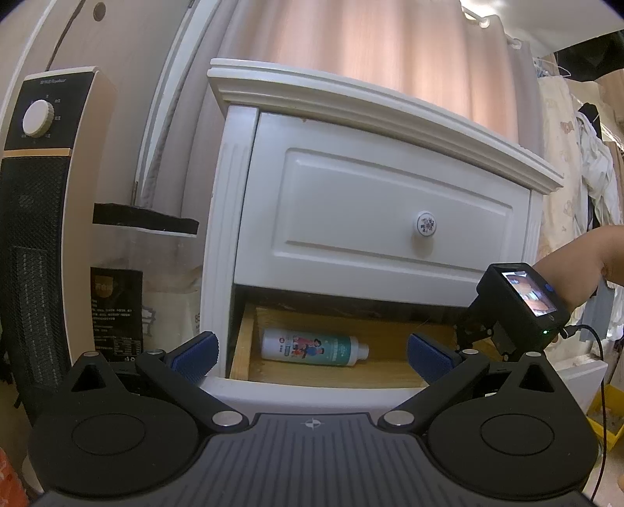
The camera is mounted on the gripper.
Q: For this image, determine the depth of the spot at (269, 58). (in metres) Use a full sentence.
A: The spot at (269, 58) sits 1.066m from the camera.
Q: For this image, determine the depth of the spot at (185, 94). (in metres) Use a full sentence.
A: The spot at (185, 94) sits 0.902m from the camera.
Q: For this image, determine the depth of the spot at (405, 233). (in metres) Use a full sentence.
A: The spot at (405, 233) sits 0.462m from the camera.
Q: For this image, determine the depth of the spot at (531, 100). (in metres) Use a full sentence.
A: The spot at (531, 100) sits 1.236m from the camera.
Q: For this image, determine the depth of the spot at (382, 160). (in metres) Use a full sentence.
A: The spot at (382, 160) sits 0.434m from the camera.
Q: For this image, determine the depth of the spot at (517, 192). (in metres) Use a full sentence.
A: The spot at (517, 192) sits 0.495m from the camera.
